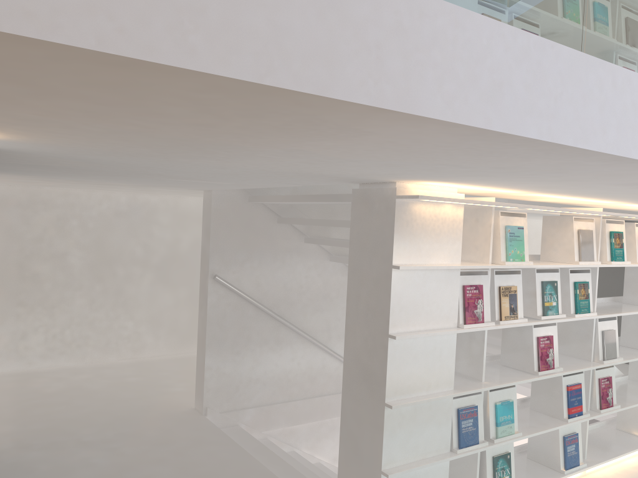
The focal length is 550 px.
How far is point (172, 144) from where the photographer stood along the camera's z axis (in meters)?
1.61

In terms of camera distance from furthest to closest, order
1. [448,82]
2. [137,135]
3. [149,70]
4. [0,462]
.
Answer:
1. [0,462]
2. [137,135]
3. [448,82]
4. [149,70]

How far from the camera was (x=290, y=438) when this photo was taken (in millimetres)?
4968

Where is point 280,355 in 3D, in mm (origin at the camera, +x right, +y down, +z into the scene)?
(-342, 1022, 4859)

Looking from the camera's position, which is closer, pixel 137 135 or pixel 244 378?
pixel 137 135

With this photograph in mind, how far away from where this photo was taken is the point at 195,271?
6424 millimetres

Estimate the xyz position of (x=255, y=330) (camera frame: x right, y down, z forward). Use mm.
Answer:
(-539, 783, 4710)

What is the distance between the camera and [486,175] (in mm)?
2092

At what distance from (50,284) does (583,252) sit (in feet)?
16.0

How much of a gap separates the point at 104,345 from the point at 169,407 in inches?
65.7

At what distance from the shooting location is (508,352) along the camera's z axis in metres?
3.41

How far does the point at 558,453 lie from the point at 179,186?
3.13 meters

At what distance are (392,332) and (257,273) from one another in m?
2.24

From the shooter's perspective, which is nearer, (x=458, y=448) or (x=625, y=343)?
(x=458, y=448)

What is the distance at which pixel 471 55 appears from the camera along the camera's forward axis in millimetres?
1089

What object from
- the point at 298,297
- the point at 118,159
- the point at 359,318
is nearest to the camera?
the point at 118,159

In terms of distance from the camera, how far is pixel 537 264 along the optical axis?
10.4ft

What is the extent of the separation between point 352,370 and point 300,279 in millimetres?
2144

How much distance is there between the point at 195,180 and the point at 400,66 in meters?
2.47

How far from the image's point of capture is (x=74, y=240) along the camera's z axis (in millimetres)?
5676

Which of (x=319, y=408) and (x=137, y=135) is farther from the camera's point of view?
(x=319, y=408)

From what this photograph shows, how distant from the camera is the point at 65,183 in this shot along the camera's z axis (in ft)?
14.6

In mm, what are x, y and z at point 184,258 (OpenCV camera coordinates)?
(-1548, 225, 6341)
